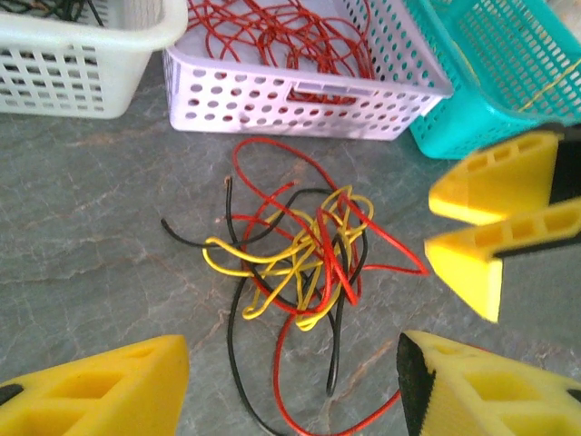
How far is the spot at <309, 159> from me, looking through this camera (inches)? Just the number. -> 13.1
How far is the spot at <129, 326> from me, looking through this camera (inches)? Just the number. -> 8.6
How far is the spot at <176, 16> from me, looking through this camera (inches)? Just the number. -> 8.2
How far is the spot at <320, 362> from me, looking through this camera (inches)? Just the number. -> 9.8
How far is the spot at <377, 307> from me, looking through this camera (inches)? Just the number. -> 11.3
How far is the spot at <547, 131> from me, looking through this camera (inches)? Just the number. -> 6.8
